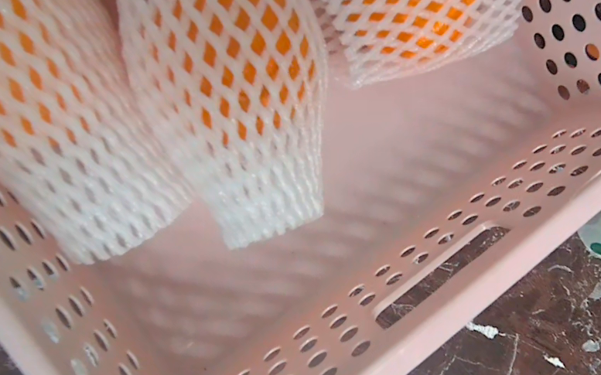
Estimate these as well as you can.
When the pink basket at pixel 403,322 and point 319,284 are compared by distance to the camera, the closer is the pink basket at pixel 403,322.
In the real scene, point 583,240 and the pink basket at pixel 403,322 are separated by sixteen centimetres, point to point.
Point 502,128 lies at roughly twenty-seven centimetres from the camera.
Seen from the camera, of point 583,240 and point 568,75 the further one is point 583,240.
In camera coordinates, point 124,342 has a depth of twenty-three centimetres.
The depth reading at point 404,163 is twenty-six centimetres.
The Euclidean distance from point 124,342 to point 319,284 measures eight centimetres.
